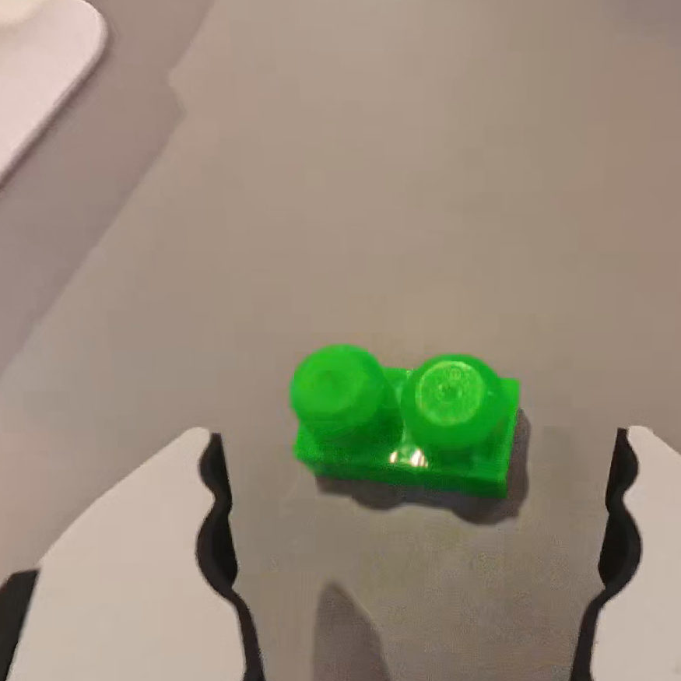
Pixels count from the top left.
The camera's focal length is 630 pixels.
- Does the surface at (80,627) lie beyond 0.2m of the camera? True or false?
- False.
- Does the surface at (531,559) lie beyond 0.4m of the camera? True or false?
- False.
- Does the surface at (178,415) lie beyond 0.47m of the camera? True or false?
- False.
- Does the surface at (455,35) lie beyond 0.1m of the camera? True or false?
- True.
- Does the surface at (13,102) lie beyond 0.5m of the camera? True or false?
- False.
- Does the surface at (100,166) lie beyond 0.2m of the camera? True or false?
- True.
